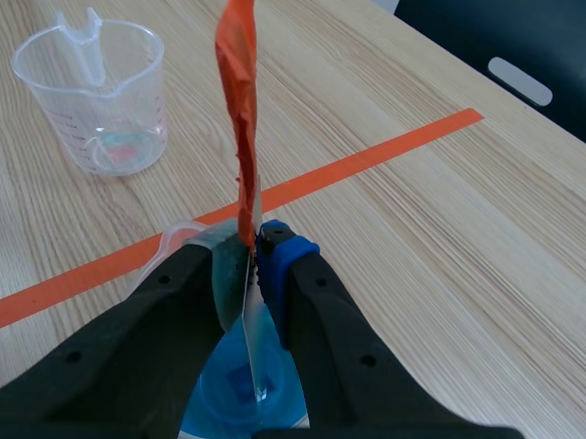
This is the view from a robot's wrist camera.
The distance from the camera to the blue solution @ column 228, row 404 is 20.5 cm.
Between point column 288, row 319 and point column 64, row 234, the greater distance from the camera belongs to point column 64, row 234.
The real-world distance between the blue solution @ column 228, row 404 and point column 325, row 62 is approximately 36.0 cm.
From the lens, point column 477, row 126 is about 38.8 cm away.
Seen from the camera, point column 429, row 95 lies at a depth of 41.4 cm.
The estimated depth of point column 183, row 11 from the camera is 47.7 cm.
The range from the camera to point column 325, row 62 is 43.4 cm.
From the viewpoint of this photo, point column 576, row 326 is 26.4 cm away.
